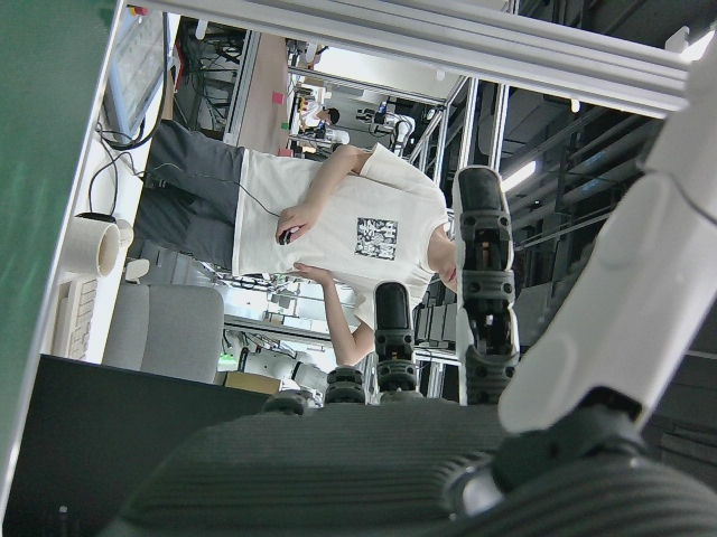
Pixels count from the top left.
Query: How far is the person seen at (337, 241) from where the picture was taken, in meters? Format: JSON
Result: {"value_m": 1.525}
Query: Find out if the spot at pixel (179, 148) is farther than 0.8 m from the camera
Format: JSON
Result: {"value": true}
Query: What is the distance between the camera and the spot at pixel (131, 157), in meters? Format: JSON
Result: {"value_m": 1.036}
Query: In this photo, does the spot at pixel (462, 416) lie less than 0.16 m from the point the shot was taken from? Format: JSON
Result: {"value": true}
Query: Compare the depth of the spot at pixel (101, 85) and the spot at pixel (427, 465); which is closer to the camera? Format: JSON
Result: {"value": "spot at pixel (427, 465)"}
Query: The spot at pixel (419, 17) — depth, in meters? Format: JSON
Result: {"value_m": 0.500}
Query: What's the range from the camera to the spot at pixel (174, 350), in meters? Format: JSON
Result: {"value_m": 1.751}
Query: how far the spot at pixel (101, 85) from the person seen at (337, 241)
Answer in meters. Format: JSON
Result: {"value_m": 1.267}
